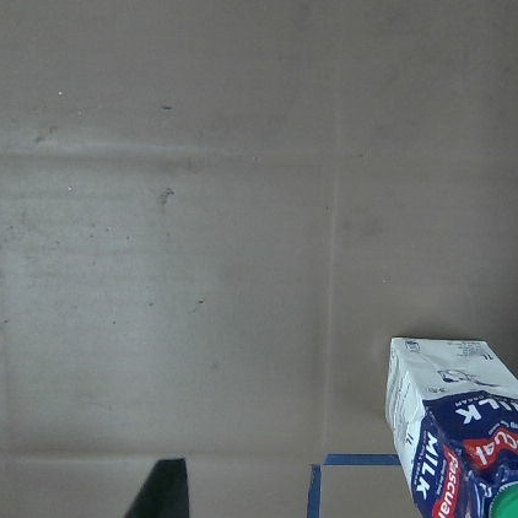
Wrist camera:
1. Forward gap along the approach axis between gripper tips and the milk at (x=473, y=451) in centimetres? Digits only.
12.0
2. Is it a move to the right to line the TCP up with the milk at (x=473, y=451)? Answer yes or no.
yes
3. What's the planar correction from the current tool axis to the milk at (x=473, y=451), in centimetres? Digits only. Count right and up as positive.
(6.6, -4.6)
